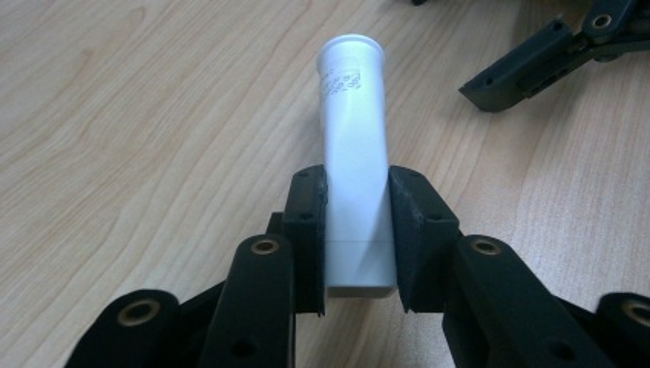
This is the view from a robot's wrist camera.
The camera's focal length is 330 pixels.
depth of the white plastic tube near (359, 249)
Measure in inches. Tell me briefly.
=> Its depth is about 3.3 inches.
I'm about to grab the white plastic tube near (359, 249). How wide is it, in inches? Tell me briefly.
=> Around 0.7 inches across.
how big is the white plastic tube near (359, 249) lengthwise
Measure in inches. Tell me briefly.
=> Looks like 3.1 inches.
